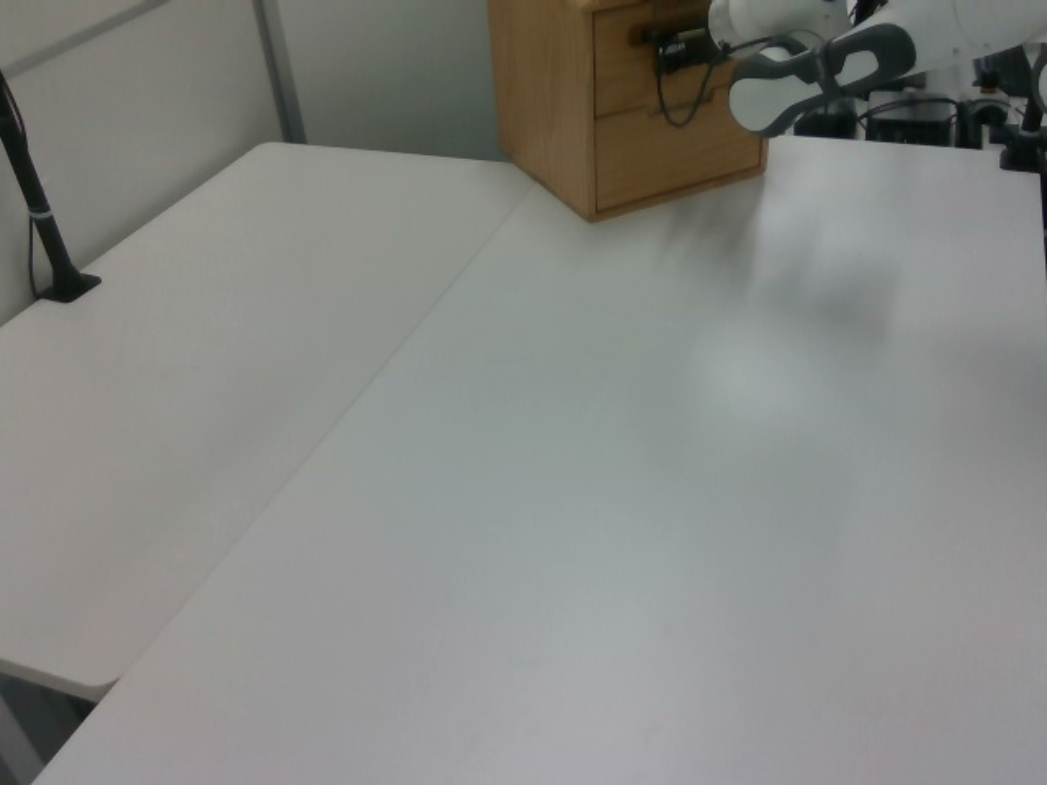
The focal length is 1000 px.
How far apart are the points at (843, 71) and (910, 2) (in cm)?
9.5
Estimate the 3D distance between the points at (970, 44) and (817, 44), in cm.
22.2
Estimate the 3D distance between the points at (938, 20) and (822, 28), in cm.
19.7
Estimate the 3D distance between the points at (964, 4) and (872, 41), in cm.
9.6
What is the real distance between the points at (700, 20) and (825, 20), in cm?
20.2
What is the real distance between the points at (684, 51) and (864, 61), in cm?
35.2
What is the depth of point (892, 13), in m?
1.048
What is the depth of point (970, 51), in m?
1.028
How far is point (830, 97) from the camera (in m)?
1.131
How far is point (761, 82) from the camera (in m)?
1.181
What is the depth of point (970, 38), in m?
1.011
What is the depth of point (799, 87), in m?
1.149
